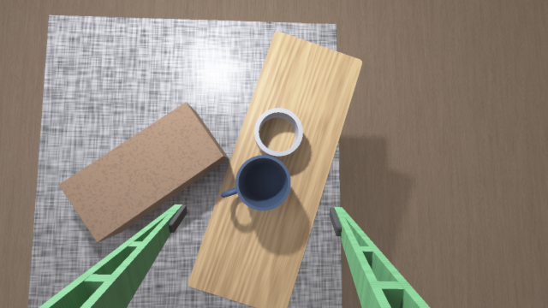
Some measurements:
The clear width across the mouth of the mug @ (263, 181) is 8.3 centimetres.
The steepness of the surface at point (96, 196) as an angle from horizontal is 0°.
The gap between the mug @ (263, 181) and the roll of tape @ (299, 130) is 0.7 centimetres.
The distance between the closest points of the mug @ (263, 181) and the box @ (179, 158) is 3.7 centimetres.
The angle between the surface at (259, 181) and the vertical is 90°.
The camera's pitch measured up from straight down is 5°.
